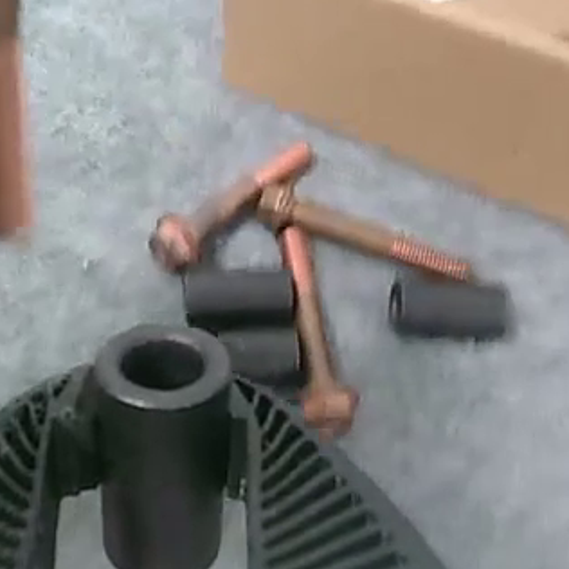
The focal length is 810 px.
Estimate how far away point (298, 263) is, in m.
0.274
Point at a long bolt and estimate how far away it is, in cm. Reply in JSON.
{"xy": [330, 400], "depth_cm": 23.7}
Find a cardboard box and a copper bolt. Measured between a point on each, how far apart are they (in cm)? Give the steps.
Cardboard box: at (519, 8), depth ≈ 36.2 cm
Copper bolt: at (279, 209), depth ≈ 27.8 cm
Offset in the image plane ≈ 14.8 cm
Depth offset = 36.2 - 27.8 = 8.4 cm
Straight-line distance = √(offset in the image plane² + depth offset²) = √(14.8² + 8.4²) = 17.0 cm
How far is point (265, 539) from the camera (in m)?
0.093
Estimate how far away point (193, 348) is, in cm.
11.2
